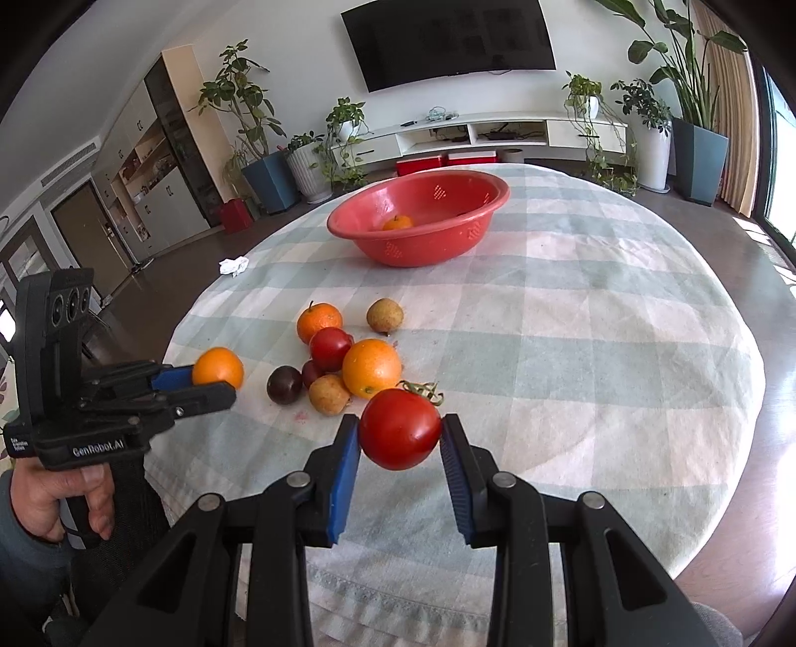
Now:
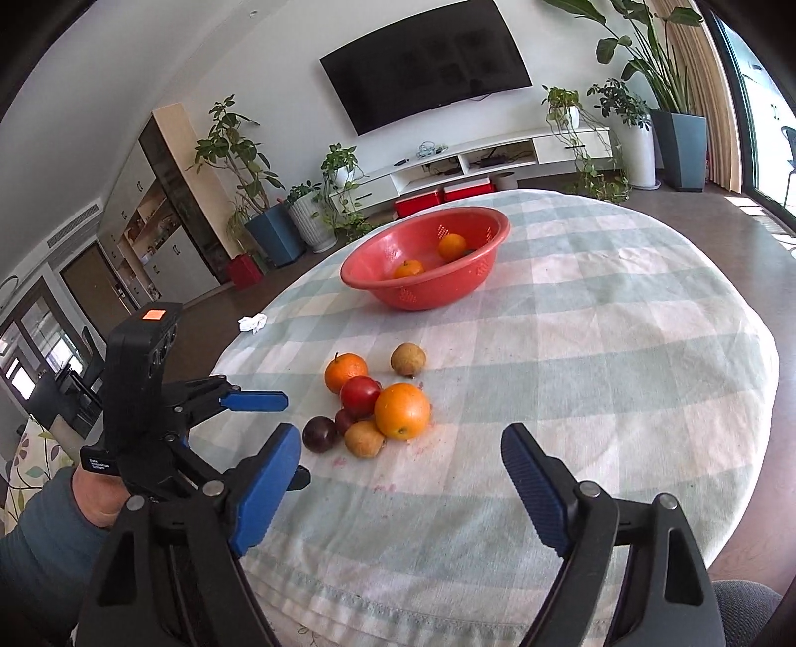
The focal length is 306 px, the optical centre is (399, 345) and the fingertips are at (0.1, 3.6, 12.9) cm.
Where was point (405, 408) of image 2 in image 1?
[374, 366]
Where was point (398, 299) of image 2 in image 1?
[382, 253]
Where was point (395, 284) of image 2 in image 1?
[381, 236]
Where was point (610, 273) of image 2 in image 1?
[607, 260]
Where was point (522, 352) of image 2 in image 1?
[506, 323]
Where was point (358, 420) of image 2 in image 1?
[325, 373]
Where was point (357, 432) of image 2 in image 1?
[323, 386]
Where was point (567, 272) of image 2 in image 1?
[563, 251]
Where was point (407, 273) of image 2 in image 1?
[395, 227]
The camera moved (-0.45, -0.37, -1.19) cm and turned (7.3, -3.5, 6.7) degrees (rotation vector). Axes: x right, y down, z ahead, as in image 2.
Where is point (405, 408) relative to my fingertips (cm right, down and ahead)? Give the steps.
Same point in image 1: (374, 366)
Lens distortion: small
Without the rotation = (374, 366) rotated by (-7.3, 3.5, -6.7) degrees = (397, 407)
Shift in x = 397 - 405 = -8 px, too small to triangulate
Depth ≈ 18.7 cm
Right of the camera = (x - centre x) * depth / focal length = (405 - 399) * 18.7 / 306 = 0.4 cm
Down from the camera = (y - centre y) * depth / focal length = (408 - 345) * 18.7 / 306 = 3.8 cm
From the fingertips = (right, down, depth) - fingertips = (0.4, 3.8, 18.7) - (0.1, 3.6, 12.9) = (0.3, 0.2, 5.8) cm
Is that point where the fingertips would close? no
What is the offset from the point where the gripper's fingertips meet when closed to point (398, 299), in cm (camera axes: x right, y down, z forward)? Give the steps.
Same point in image 1: (382, 253)
Lens distortion: small
Without the rotation = (382, 253) rotated by (-7.3, 3.5, -6.7) degrees = (393, 296)
Shift in x = 393 - 398 = -5 px, too small to triangulate
Depth ≈ 28.8 cm
Right of the camera = (x - centre x) * depth / focal length = (398 - 399) * 28.8 / 306 = -0.1 cm
Down from the camera = (y - centre y) * depth / focal length = (299 - 345) * 28.8 / 306 = -4.3 cm
From the fingertips = (right, down, depth) - fingertips = (-0.1, -4.3, 28.8) - (0.1, 3.6, 12.9) = (-0.2, -7.9, 15.9) cm
Is that point where the fingertips would close? no
